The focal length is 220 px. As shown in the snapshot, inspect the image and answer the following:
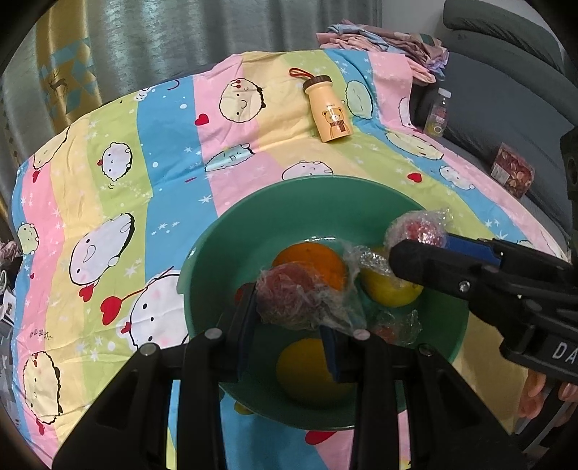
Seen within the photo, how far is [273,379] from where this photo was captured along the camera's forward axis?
14.0cm

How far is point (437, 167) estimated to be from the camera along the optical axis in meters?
0.38

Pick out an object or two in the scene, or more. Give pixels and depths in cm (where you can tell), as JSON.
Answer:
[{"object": "red patterned box", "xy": [511, 174]}, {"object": "yellow lemon-like fruit", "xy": [388, 289], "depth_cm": 16.5}, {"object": "clear bottle", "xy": [439, 112]}, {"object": "deep green plastic bowl", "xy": [217, 231], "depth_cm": 17.7}, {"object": "small film-wrapped red fruit", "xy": [396, 325]}]

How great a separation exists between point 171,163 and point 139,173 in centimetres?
7.0

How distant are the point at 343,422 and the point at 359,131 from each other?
53.2 cm

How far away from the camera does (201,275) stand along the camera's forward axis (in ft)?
0.51

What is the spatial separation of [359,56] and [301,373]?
0.66 metres

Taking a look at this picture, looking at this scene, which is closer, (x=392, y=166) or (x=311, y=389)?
(x=311, y=389)

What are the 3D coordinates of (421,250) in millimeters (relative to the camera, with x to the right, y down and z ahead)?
(57, 6, 84)

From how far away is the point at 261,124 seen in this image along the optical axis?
0.40 metres

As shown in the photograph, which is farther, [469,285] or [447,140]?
[447,140]

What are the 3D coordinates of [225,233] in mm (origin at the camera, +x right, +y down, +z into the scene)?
(-55, -2, 184)

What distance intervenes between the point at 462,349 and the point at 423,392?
16.7 cm

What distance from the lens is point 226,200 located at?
308 mm

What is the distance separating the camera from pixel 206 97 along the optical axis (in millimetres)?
347

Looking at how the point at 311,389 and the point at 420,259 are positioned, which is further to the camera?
the point at 311,389

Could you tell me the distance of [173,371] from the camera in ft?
0.21

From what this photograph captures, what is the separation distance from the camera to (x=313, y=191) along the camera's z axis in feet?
0.70
